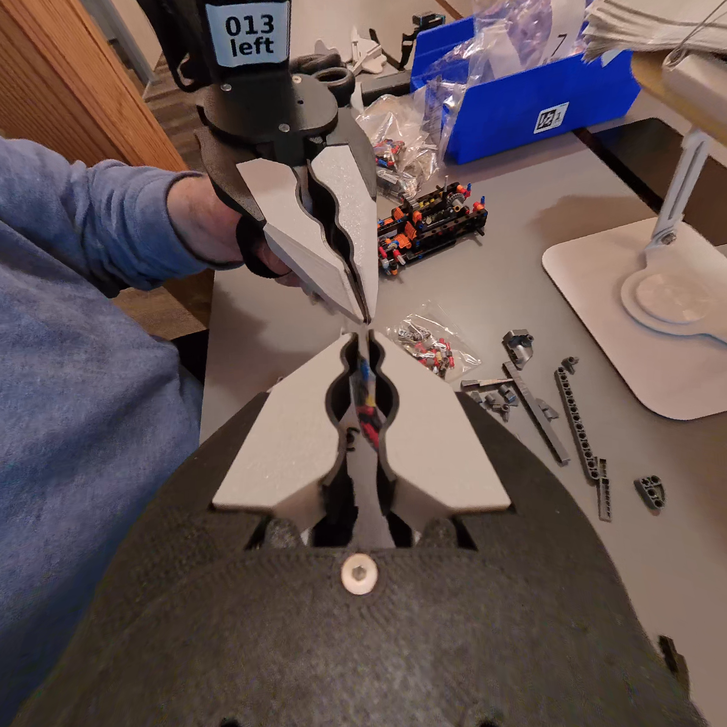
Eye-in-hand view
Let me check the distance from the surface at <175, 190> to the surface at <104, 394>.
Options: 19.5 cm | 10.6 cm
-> 19.5 cm
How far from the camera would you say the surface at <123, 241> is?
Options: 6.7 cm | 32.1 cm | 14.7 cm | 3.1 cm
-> 32.1 cm
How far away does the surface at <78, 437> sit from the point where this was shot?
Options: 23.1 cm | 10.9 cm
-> 23.1 cm
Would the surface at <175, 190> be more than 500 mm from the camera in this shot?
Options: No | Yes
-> No
